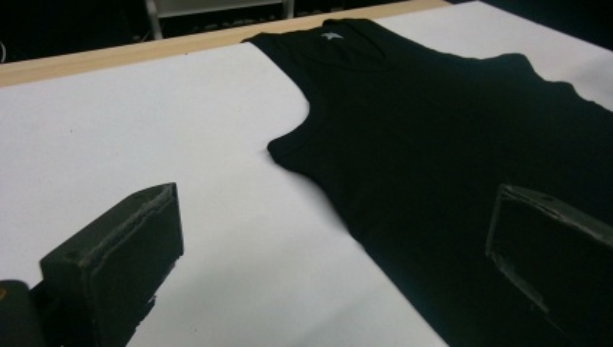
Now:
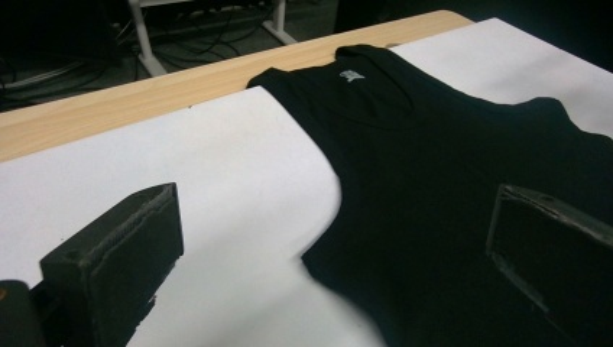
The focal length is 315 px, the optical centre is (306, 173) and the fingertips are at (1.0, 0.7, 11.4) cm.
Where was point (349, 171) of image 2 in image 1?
[318, 97]
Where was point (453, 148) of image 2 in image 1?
[417, 86]
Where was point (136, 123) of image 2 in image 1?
[139, 63]
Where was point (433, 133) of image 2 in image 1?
[400, 75]
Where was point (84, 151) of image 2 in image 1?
[93, 79]
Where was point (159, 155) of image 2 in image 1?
[157, 83]
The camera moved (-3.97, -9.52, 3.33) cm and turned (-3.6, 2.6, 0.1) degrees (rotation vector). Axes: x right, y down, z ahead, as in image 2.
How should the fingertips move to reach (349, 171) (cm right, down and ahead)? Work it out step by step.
In image 1: (318, 97)
Lens distortion: small
With the camera's turn undone = (318, 97) rotated by (3.6, -2.6, -0.1) degrees = (304, 76)
Disparity in y = 76 - 171 = -95 px
Pixels from centre = 76 - 173 = -97 px
Depth = (focal length * move down - pixels from centre * move ahead) / disparity = (315 * (-9.52) - (-97) * 3.33) / (-95) = (-2998.8 - (-323.01)) / (-95) = -2675.79 / (-95) = 28.2 cm
Right of the camera = (x - centre x) * depth / focal length = (349 - 306) * 28.2 / 315 = 3.8 cm
Down from the camera = (y - centre y) * depth / focal length = (171 - 173) * 28.2 / 315 = -0.2 cm
From the fingertips = (right, down, depth) - fingertips = (3.8, -0.2, 28.2) - (1.0, 0.7, 11.4) = (2.8, -0.9, 16.8) cm
Between the fingers? no
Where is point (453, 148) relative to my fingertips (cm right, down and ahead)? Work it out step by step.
In image 1: (417, 86)
Lens distortion: small
With the camera's turn undone = (417, 86) rotated by (3.6, -2.6, -0.1) degrees = (403, 66)
Disparity in y = 66 - 148 = -82 px
Pixels from centre = 66 - 173 = -107 px
Depth = (focal length * move down - pixels from centre * move ahead) / disparity = (315 * (-9.52) - (-107) * 3.33) / (-82) = (-2998.8 - (-356.31)) / (-82) = -2642.49 / (-82) = 32.2 cm
Right of the camera = (x - centre x) * depth / focal length = (453 - 306) * 32.2 / 315 = 15.0 cm
Down from the camera = (y - centre y) * depth / focal length = (148 - 173) * 32.2 / 315 = -2.6 cm
From the fingertips = (right, down, depth) - fingertips = (15.0, -2.6, 32.2) - (1.0, 0.7, 11.4) = (14.0, -3.3, 20.8) cm
Between the fingers? no
